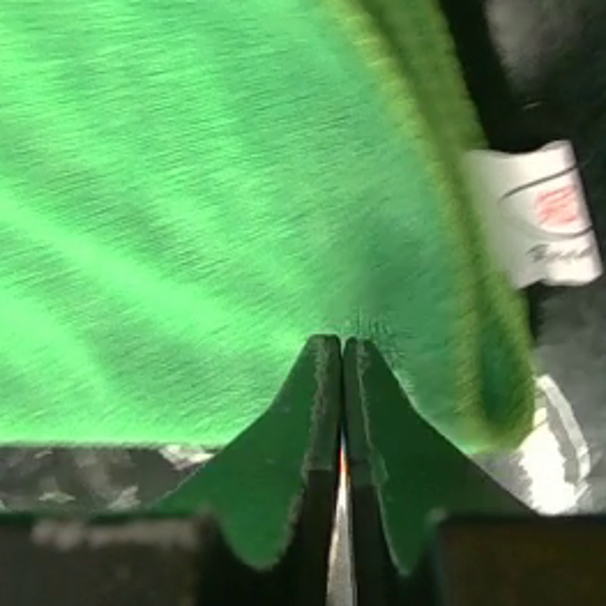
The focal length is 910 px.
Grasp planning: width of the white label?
16 millimetres.
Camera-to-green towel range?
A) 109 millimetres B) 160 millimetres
B
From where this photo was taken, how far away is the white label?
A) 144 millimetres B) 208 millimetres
A
